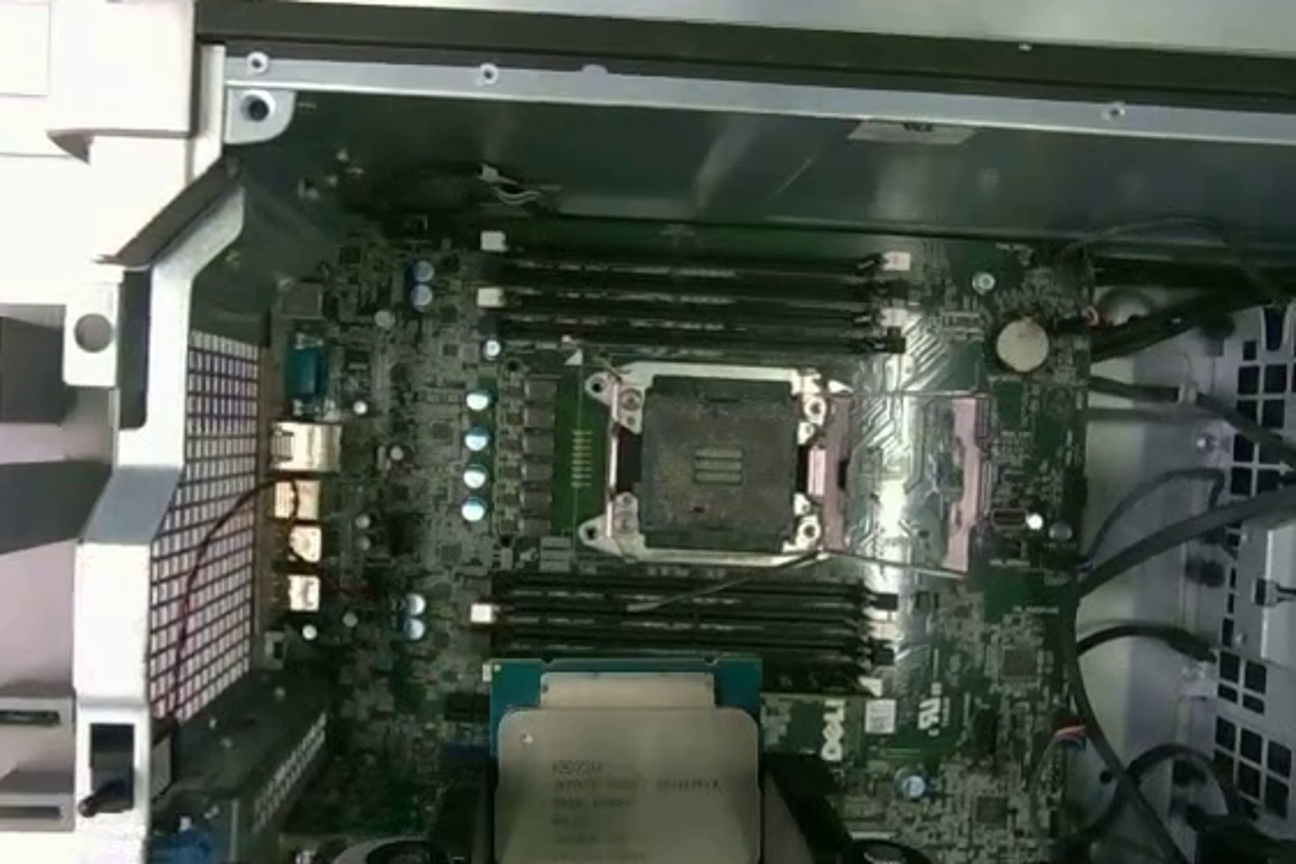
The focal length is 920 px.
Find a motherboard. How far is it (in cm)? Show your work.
Location: (571, 440)
Edges: (272, 521), (1070, 570)
Size in pixels = √((1070 - 272)² + (570 - 521)²) = 800 px
Actual size ≈ 30.0 cm
Distance from the camera = focal length × actual size / size in pixels = 920 × 30.0 / 800 = 34.5 cm
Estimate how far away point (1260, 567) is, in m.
0.274
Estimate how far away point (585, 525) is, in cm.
34.9
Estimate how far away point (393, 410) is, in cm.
34.9
